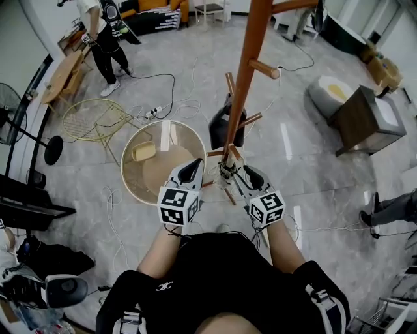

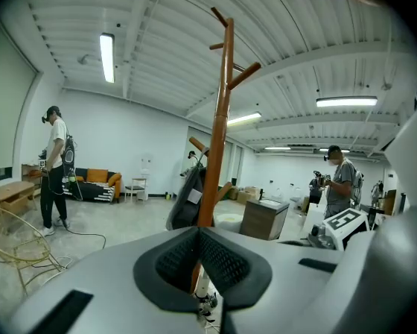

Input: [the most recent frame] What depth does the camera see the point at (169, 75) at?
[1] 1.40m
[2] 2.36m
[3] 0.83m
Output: 2
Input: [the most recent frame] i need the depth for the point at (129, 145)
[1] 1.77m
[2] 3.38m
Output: 2
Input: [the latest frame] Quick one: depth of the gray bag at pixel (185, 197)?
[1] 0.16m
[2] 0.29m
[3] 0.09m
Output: 2
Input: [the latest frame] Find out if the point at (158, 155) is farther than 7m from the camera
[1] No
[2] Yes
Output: 1
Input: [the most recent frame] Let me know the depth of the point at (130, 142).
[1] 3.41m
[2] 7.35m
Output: 1
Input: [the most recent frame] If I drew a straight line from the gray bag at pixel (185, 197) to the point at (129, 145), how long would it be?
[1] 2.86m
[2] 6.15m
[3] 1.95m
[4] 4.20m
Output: 4
